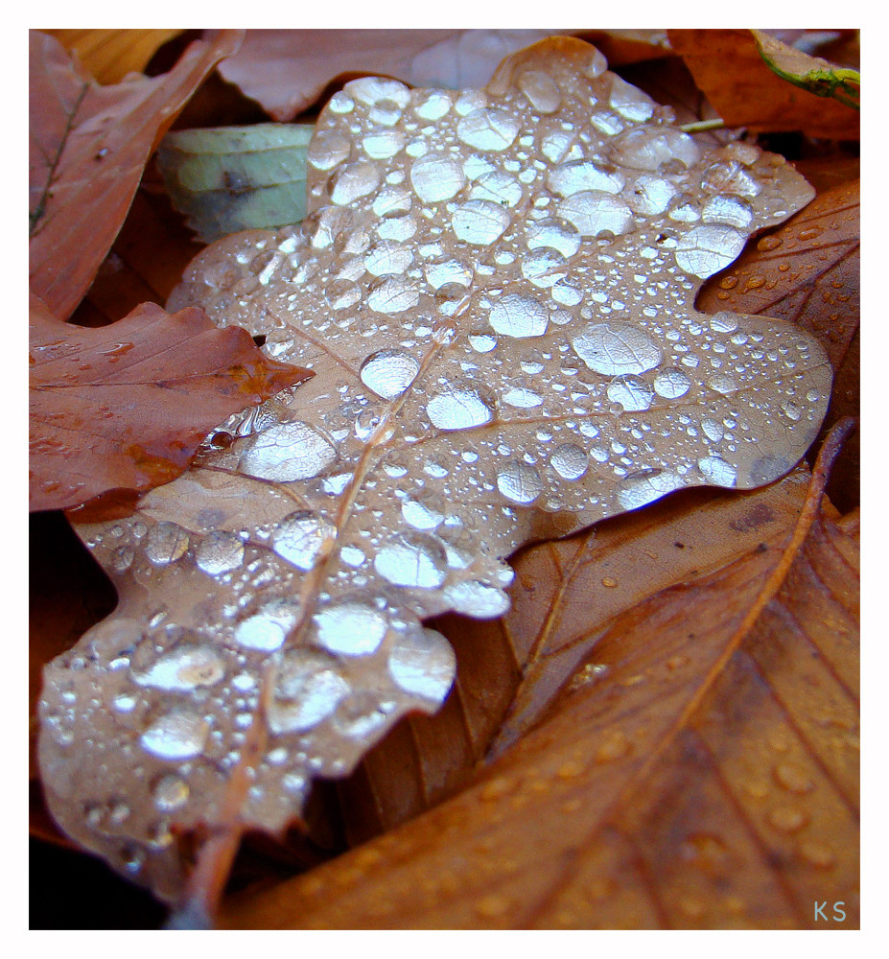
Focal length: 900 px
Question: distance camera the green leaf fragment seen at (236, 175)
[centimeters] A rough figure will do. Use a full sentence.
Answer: Measured from the camera, the green leaf fragment seen at (236, 175) is 12 centimeters away.

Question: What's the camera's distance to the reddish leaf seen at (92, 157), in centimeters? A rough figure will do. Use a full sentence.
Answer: The reddish leaf seen at (92, 157) appears at a camera distance of 11 centimeters.

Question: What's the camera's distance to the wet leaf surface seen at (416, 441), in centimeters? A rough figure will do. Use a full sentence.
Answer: The range from the camera to the wet leaf surface seen at (416, 441) is 8 centimeters.

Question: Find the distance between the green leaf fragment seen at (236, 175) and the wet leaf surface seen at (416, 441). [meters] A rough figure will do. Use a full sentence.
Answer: Measured in 3D, the distance from the green leaf fragment seen at (236, 175) to the wet leaf surface seen at (416, 441) is 0.06 meters.

